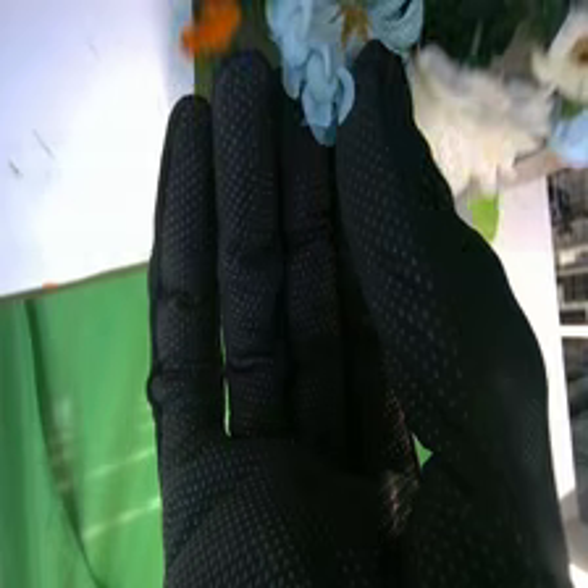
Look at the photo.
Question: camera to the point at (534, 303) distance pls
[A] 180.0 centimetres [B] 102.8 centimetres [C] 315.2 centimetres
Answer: C

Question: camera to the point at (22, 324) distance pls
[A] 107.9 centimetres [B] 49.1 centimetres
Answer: A

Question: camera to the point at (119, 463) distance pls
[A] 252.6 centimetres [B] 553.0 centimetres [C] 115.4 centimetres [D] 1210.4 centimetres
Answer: C

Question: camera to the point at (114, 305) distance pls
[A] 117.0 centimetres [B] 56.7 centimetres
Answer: A

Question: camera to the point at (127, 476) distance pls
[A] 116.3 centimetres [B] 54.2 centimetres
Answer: A

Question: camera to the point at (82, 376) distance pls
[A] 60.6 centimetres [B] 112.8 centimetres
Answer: B

